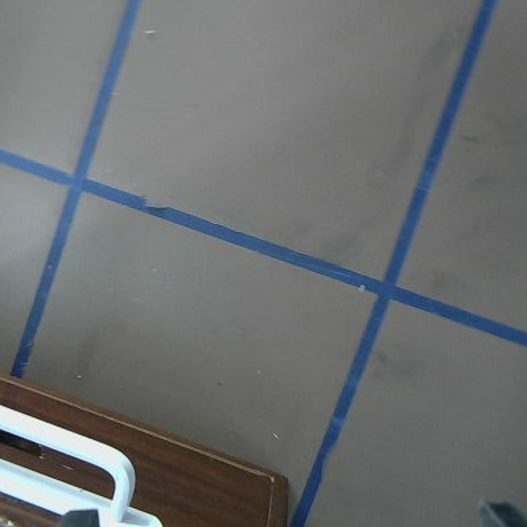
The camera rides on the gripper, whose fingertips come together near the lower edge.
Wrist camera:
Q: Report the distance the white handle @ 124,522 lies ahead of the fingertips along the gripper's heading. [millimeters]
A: 144 millimeters
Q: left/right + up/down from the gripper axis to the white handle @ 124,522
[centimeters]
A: Left 7.1 centimeters, down 7.2 centimeters
